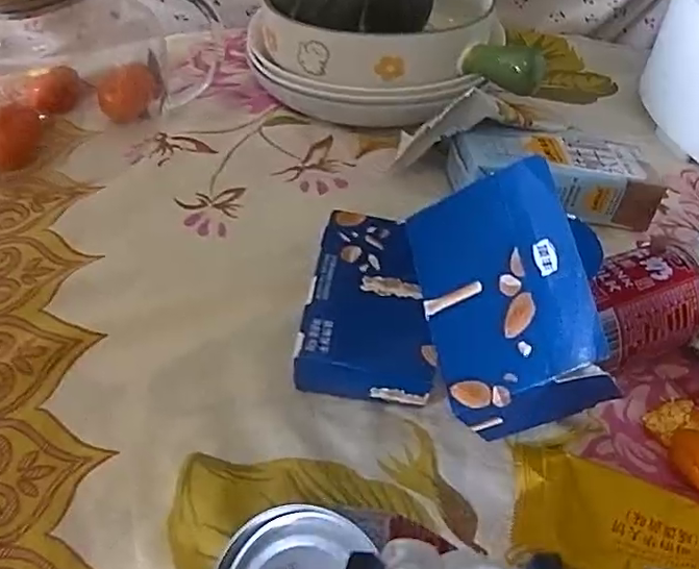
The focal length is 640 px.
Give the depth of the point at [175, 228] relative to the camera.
Roughly 33.1 cm.
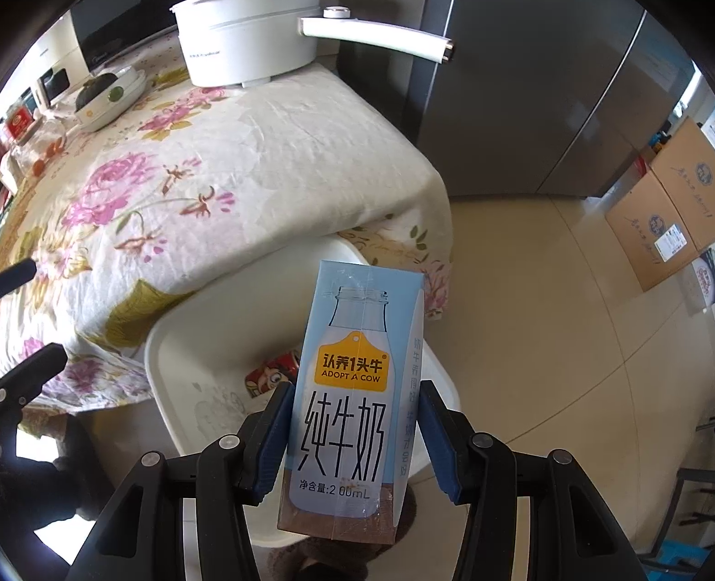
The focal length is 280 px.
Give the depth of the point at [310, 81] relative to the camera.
Roughly 31.9 cm.
